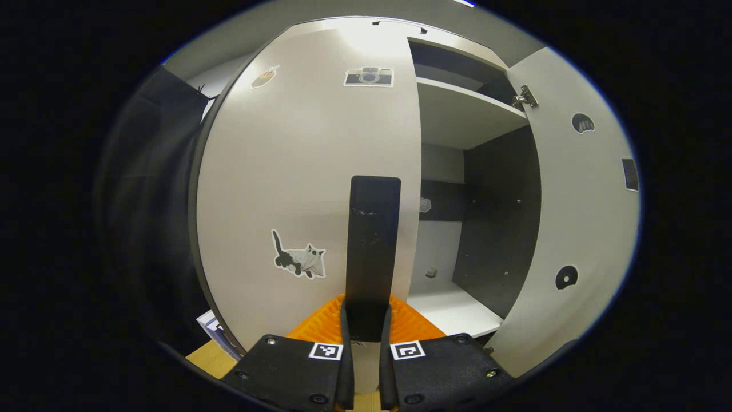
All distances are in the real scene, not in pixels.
Q1. What's the straight distance from pixel (466, 197) over to pixel (472, 113)?
A1. It comes to 11.2in.

Q2. What's the straight distance from pixel (337, 190) over to pixel (307, 280)?
A2. It comes to 4.0in.

Q3. What's the straight distance from pixel (255, 320) over to pixel (364, 294)?
A3. It comes to 6.7in.

Q4. Quick one: depth of pixel (372, 160)?
A4. Pixel (372, 160) sits about 6.1in away.

Q5. Tell which is farther away: pixel (466, 197) or pixel (255, 320).
A5. It's pixel (466, 197).

Q6. Less than 3.1in from the camera: is that where pixel (337, 190) is?
A6. No

Q7. distance from camera to pixel (307, 280)?
A7. Looks like 6.2in.

Q8. Out of pixel (472, 113) and pixel (364, 294), which is closer in?
A8. Pixel (364, 294) is nearer the lens.

